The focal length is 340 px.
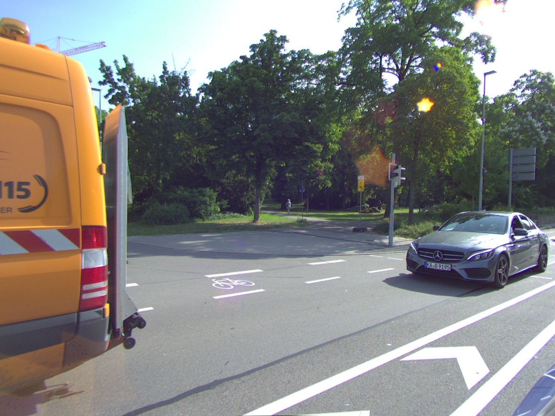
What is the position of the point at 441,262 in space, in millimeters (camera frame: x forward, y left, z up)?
(6738, -3197, -1022)

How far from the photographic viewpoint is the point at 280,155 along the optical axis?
20.2 m

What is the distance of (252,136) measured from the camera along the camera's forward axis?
1989cm

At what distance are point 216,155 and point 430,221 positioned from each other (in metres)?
12.2

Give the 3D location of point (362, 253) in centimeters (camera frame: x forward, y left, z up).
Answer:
(1113, -274, -142)

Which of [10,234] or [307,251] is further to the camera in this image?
[307,251]

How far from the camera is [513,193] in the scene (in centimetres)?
2470

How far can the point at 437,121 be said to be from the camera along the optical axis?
1789cm

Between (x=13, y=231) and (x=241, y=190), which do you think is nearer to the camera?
(x=13, y=231)

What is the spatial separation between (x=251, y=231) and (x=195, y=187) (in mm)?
11849

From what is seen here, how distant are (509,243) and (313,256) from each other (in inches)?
199

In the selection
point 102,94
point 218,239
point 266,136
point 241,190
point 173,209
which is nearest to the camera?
point 102,94

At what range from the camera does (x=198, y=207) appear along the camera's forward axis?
22.2 m

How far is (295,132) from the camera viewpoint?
18421 mm

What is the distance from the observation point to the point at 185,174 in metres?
26.7

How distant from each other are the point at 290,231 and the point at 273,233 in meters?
1.42

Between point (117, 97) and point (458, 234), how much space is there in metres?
6.77

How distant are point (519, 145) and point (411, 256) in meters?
23.6

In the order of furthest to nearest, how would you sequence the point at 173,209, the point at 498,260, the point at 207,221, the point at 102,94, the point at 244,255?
the point at 207,221, the point at 173,209, the point at 244,255, the point at 498,260, the point at 102,94

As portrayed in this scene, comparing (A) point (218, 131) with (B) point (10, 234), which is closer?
(B) point (10, 234)

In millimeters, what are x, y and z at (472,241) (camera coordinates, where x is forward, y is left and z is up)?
(6595, -3724, -612)

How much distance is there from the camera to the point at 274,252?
10.9 meters

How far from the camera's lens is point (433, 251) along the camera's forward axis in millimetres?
6987
